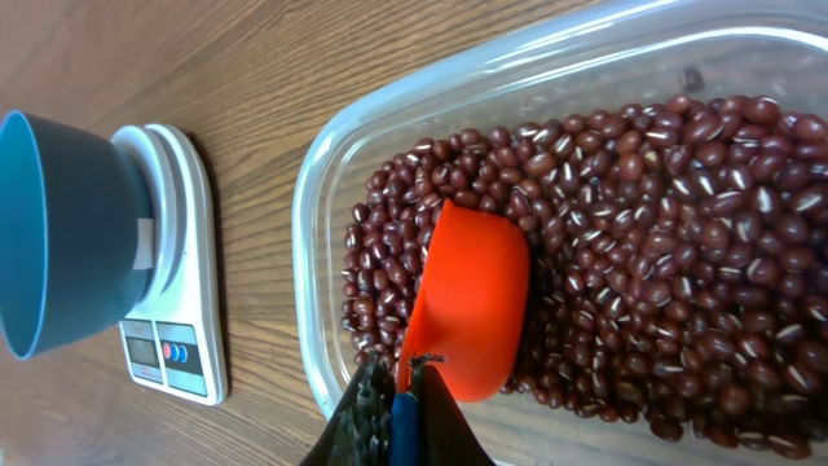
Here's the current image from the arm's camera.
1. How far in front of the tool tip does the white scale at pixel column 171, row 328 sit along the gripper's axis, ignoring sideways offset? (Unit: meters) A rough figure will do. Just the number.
0.19
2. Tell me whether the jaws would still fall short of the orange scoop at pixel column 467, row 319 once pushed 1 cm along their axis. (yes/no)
Yes
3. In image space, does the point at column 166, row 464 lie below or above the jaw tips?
Below
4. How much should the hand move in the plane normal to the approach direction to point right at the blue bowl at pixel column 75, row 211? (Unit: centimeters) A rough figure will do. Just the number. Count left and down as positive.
[+20, +2]
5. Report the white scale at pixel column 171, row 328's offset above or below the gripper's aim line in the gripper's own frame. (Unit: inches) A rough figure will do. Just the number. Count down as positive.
+5
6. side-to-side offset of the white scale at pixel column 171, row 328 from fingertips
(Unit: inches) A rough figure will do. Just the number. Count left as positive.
+7
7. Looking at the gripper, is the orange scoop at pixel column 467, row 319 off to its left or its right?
right
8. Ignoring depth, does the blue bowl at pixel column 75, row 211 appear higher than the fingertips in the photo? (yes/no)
Yes
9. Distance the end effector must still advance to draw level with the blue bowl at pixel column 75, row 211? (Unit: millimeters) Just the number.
154
